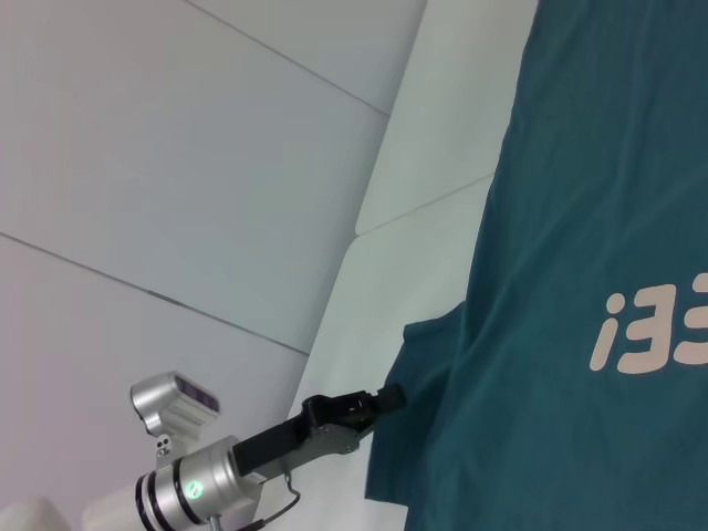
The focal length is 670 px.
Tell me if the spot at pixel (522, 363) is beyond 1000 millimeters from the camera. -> Nope.
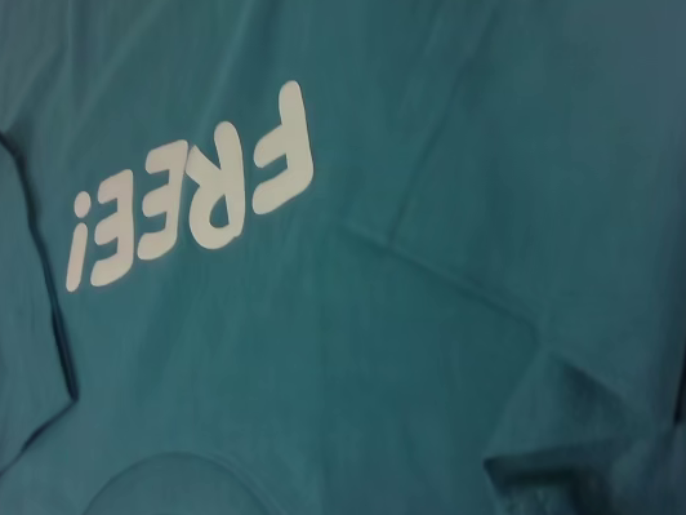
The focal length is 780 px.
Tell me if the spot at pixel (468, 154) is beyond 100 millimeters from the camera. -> Yep.
